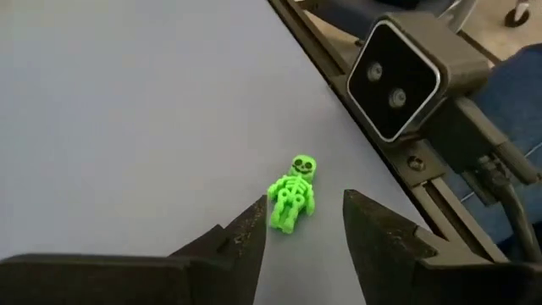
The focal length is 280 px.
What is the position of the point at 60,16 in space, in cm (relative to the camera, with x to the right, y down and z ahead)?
(-14.8, -9.6, 18.9)

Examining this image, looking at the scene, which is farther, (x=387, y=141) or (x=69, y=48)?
(x=69, y=48)

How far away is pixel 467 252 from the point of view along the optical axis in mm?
61

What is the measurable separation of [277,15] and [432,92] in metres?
0.146

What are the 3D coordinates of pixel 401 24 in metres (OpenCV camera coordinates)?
(0.053, -0.053, 0.112)

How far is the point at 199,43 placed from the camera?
0.599 feet

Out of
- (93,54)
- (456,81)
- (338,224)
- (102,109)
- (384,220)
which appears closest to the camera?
(384,220)

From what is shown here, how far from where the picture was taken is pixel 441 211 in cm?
12.8

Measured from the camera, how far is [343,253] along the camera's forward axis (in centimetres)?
11.4

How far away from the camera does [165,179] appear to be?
0.415ft

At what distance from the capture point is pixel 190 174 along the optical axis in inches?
5.06

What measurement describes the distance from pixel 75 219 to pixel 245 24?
0.161 metres

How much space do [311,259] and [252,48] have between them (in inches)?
5.44

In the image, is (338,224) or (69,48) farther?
(69,48)

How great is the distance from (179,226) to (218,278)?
7.5 centimetres

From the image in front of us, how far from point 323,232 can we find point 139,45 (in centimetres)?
16.3

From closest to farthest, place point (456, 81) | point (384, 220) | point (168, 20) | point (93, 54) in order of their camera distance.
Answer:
1. point (384, 220)
2. point (456, 81)
3. point (93, 54)
4. point (168, 20)

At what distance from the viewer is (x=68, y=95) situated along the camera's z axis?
0.492ft

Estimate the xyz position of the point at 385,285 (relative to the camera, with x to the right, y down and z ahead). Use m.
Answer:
(0.029, 0.034, 0.071)

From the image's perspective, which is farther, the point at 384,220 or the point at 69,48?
the point at 69,48

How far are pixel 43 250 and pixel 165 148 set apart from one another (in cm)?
6.2

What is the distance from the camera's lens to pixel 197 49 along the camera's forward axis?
179 millimetres

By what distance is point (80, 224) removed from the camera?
0.112 metres
